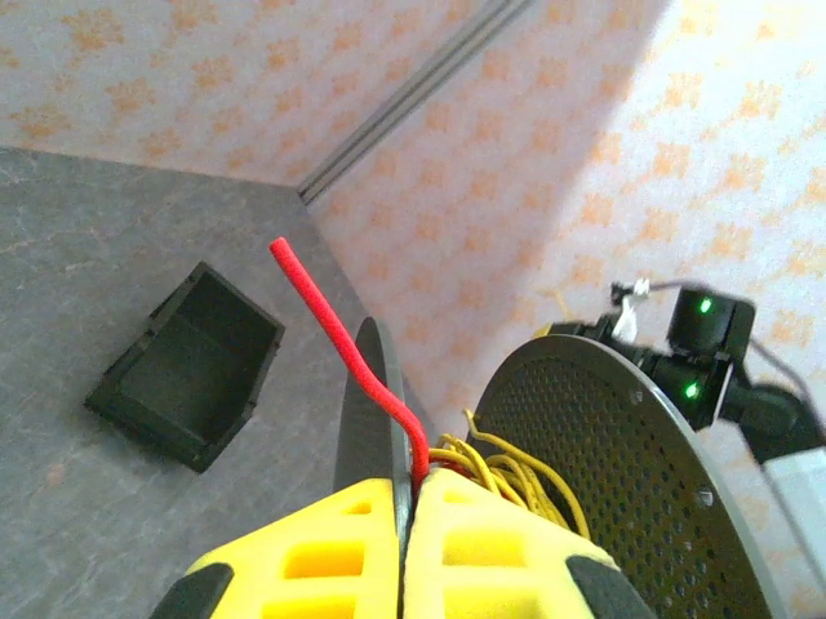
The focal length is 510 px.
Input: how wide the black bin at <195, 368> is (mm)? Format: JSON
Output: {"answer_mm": 120}
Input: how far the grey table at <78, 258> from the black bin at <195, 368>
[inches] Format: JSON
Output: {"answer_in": 6.4}
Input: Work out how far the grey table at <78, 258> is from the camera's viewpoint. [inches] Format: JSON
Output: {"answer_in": 20.5}
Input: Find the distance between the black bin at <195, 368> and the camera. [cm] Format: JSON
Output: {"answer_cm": 55.7}
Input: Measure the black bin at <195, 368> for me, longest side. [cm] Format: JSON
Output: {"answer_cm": 18.2}
